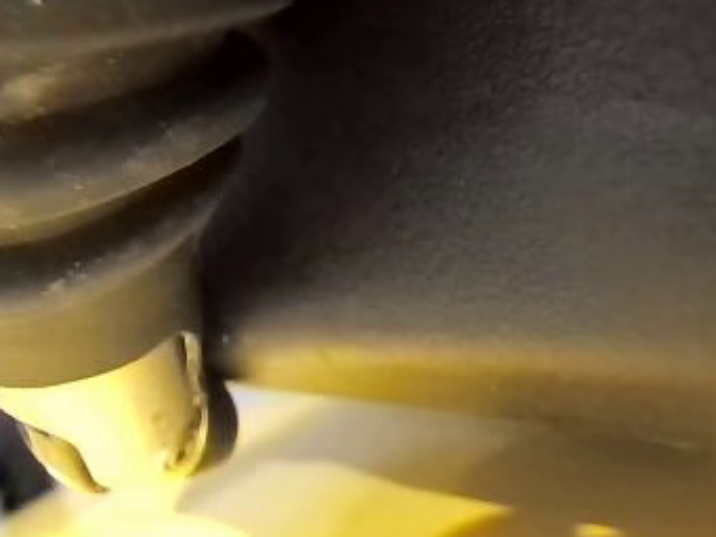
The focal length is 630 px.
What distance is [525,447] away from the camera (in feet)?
0.28

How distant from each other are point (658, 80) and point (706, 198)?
0.01 metres

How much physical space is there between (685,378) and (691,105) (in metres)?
0.03

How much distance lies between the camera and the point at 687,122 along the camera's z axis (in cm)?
6.7

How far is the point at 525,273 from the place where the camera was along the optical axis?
0.07 m

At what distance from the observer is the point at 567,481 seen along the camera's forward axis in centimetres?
8.0

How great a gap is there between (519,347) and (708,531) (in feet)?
0.09

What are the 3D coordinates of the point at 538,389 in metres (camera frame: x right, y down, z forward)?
(0.022, 0.015, 0.077)

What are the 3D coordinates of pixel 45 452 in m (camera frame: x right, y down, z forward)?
(-0.044, 0.026, 0.093)

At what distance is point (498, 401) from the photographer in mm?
81

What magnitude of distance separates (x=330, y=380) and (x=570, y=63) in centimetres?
5.1

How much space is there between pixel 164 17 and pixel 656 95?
0.05 m

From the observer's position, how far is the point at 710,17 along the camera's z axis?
6.4 cm

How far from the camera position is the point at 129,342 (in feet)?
0.25

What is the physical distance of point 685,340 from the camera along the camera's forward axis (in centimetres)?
6.7

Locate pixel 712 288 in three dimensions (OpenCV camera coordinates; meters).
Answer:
(0.037, 0.002, 0.066)

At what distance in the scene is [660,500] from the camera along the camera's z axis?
0.236 feet
